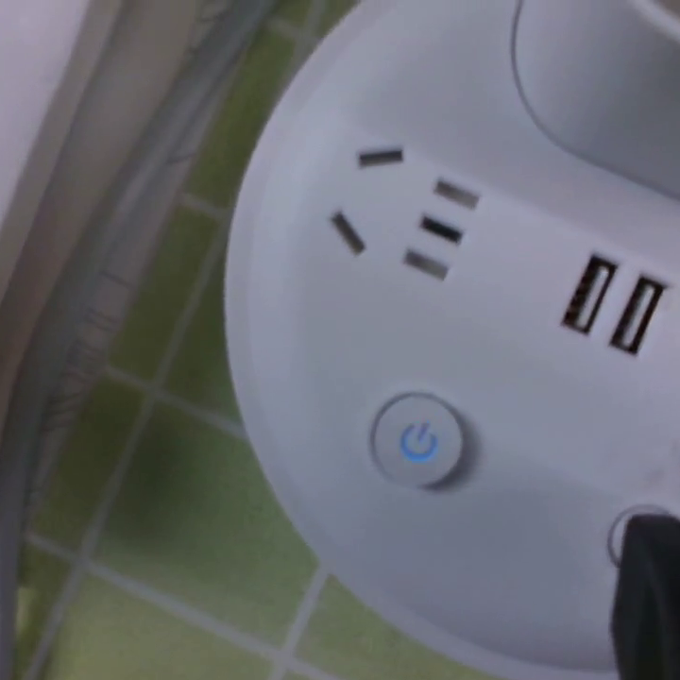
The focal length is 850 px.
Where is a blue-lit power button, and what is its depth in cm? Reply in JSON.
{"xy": [416, 431], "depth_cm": 14.2}
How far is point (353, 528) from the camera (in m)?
0.147
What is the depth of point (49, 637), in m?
0.180
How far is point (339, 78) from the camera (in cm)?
14.2
